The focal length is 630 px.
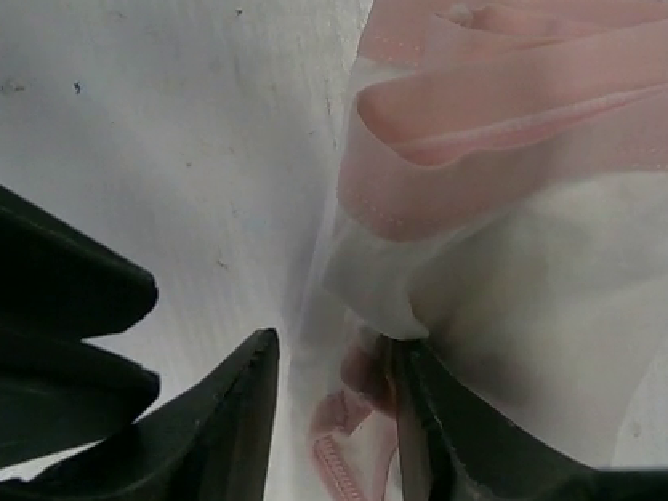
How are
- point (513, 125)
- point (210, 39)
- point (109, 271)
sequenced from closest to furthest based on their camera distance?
point (109, 271) → point (513, 125) → point (210, 39)

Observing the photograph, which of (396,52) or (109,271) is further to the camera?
(396,52)

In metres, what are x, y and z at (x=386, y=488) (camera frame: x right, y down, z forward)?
(0.013, 0.060, 0.156)

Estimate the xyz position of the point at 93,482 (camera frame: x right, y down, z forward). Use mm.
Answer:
(-25, 24, 67)

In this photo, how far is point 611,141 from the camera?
0.123 meters

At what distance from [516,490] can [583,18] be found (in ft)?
0.358

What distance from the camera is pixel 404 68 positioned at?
5.22 inches

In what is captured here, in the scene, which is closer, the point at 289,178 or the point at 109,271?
the point at 109,271

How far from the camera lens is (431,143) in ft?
0.425

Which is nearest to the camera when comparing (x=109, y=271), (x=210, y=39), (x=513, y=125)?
(x=109, y=271)

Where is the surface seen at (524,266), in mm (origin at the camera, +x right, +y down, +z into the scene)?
(42, 3, 134)

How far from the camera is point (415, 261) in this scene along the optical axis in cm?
13.8

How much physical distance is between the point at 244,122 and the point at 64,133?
51 mm

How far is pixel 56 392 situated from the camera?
81mm

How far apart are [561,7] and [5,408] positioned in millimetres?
118

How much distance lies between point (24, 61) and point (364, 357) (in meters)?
0.114

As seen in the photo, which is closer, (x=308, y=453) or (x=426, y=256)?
(x=426, y=256)

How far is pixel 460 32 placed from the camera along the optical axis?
126 mm

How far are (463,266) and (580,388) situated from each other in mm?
41

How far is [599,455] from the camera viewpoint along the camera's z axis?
148mm

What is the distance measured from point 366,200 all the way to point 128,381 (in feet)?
0.223

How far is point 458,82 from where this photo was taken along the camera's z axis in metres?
0.126

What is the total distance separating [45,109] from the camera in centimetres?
16.5
